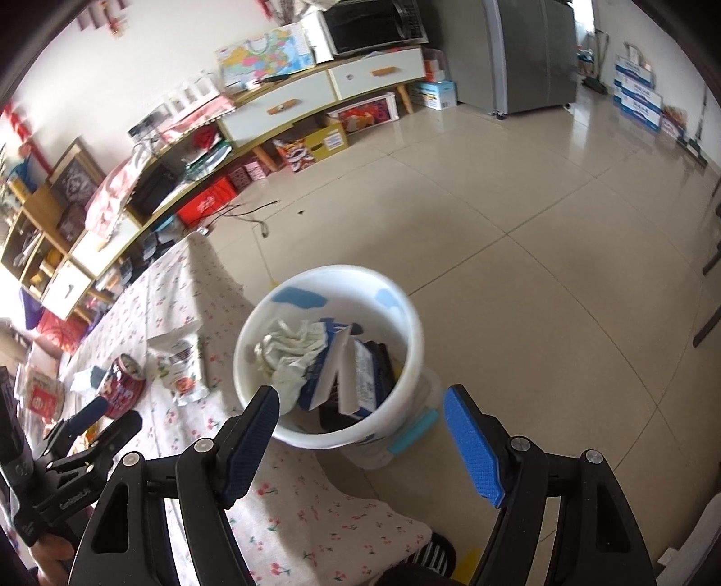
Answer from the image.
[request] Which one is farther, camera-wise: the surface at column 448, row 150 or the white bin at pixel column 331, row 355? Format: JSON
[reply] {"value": "surface at column 448, row 150"}
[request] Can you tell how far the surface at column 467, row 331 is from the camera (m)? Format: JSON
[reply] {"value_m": 0.547}
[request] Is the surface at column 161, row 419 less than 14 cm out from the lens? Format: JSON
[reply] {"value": false}
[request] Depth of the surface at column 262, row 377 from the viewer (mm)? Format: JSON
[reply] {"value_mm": 274}
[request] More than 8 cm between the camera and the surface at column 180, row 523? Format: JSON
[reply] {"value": true}
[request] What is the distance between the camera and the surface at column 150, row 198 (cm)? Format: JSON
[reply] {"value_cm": 87.6}
